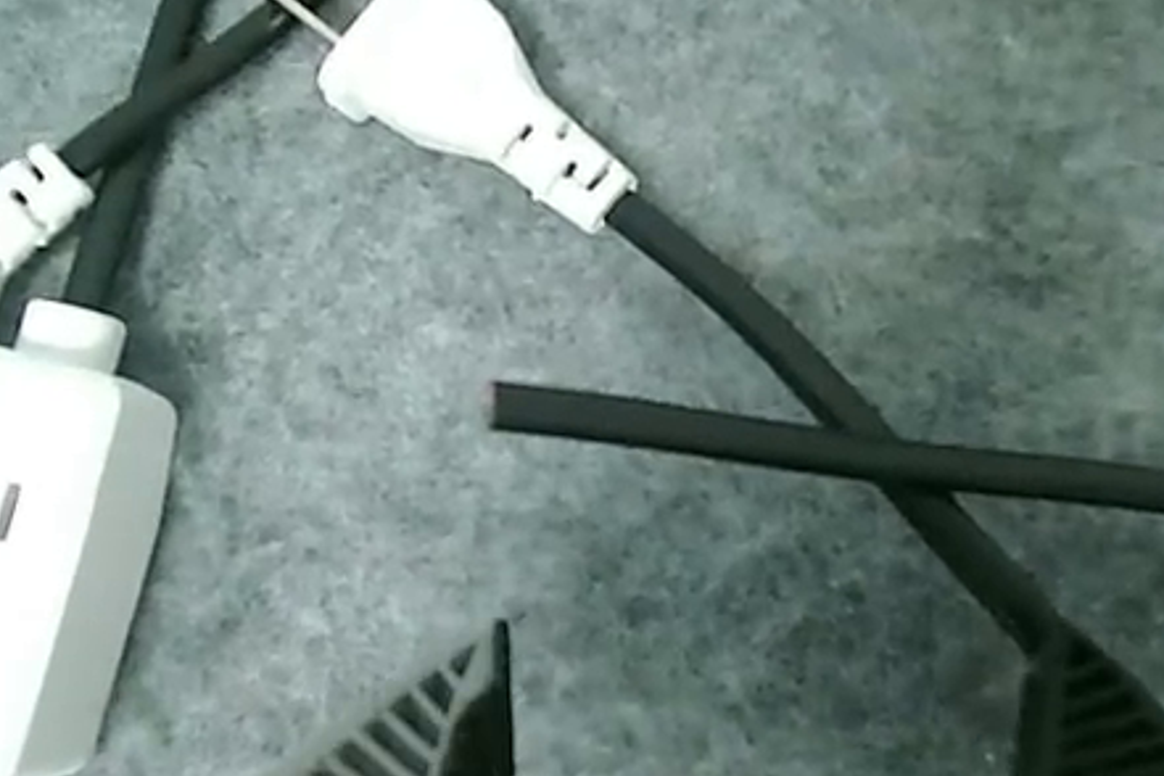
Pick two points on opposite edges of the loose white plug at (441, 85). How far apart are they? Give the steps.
Physical size ≈ 1.9 cm
Edge pixels: (389, 126), (511, 30)
Apparent size = √((511 - 389)² + (126 - 30)²) = 155 px
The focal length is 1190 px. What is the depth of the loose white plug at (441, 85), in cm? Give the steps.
Depth = focal length · physical size / apparent size = 1190 · 1.9 / 155 = 14.6 cm
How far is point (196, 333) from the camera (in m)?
0.155
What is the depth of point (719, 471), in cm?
14.8
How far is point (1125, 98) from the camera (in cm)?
15.0
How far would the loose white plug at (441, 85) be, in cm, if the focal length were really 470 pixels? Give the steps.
Depth = focal length · physical size / apparent size = 470 · 1.9 / 155 = 5.8 cm
